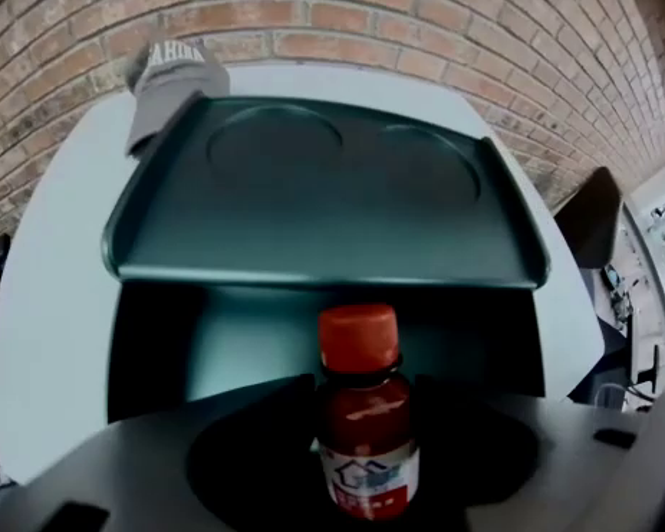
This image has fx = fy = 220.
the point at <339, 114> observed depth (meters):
0.144
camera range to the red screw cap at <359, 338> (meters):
0.071
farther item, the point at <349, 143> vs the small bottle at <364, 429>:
point at <349, 143>
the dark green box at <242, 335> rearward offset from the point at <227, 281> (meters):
0.057
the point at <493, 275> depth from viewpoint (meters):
0.102
